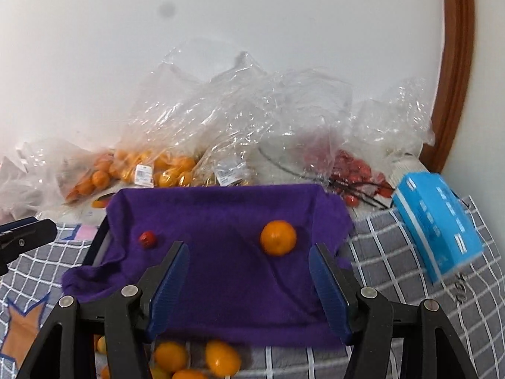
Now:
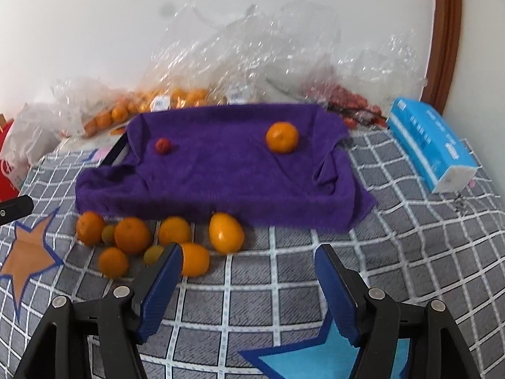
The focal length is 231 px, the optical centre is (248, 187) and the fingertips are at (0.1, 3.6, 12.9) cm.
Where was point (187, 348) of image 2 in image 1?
out of view
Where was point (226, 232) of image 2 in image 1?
[223, 360]
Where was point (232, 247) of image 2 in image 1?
[229, 371]
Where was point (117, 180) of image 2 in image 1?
[102, 280]
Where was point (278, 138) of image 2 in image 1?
[274, 242]
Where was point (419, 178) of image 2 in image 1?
[422, 271]
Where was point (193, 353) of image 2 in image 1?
out of view
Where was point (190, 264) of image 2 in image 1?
out of view
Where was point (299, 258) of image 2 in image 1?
[295, 377]
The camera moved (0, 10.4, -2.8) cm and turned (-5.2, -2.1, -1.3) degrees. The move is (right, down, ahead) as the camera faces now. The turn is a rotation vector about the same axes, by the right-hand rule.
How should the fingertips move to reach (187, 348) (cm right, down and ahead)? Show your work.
Match in image 1: out of view, so can't triangulate
Depth ≈ 14.8 cm
Right of the camera ≈ -4.9 cm
Down from the camera ≈ 13.0 cm
Offset = (right, down, depth) - fingertips = (-4.9, 13.0, 14.8) - (0.1, 3.6, 12.9) = (-5.0, 9.4, 1.9) cm
Would the fingertips close on that exact spot? no
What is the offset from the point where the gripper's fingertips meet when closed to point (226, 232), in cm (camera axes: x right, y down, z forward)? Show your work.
Match in image 1: (223, 360)
Lens distortion: too large to triangulate
Depth ≈ 20.8 cm
Right of the camera = (x - centre x) × depth / focal length = (226 - 248) × 20.8 / 231 = -2.0 cm
Down from the camera = (y - centre y) × depth / focal length = (232 - 187) × 20.8 / 231 = 4.1 cm
Offset = (right, down, depth) - fingertips = (-2.0, 4.1, 20.8) - (0.1, 3.6, 12.9) = (-2.1, 0.5, 7.9) cm
Would the fingertips close on that exact spot? no
